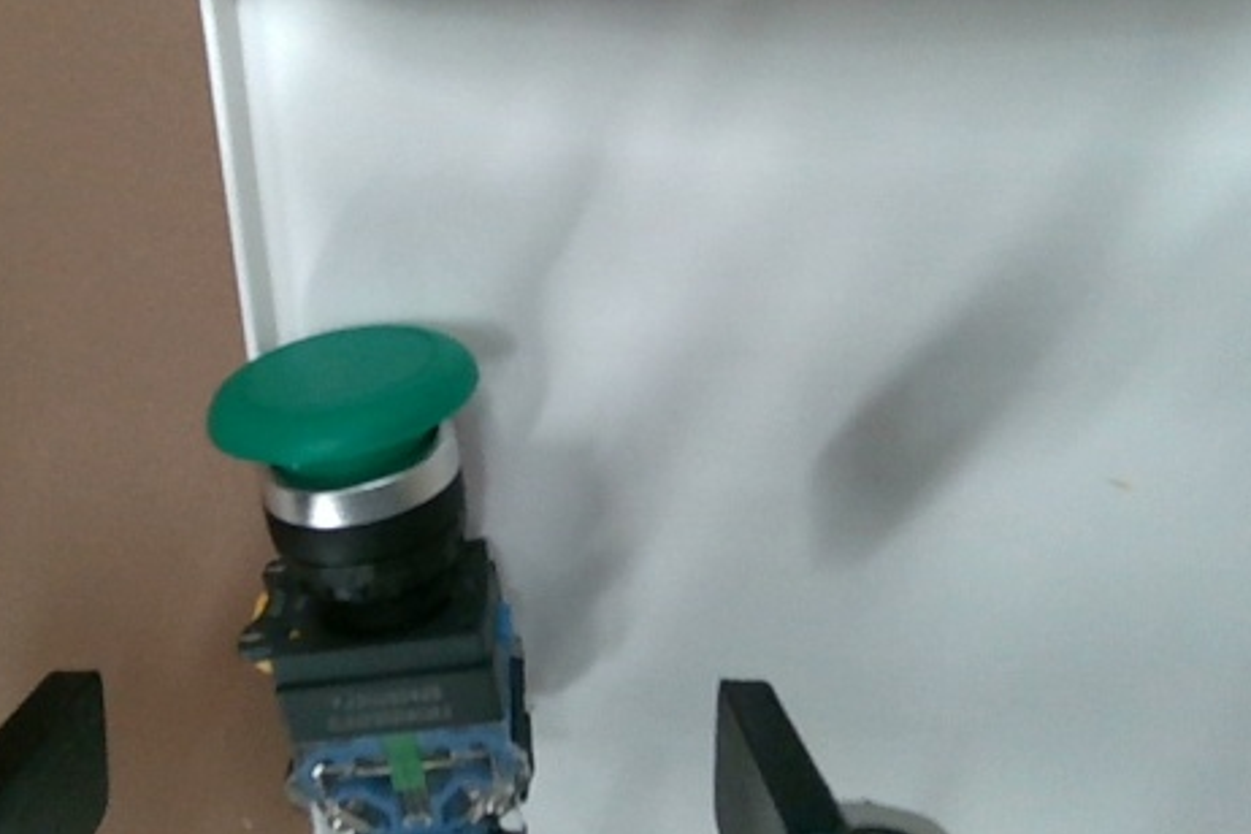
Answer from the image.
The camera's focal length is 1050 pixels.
The breadth of the green-capped button is about 4cm.
The green-capped button is at a depth of 17cm.
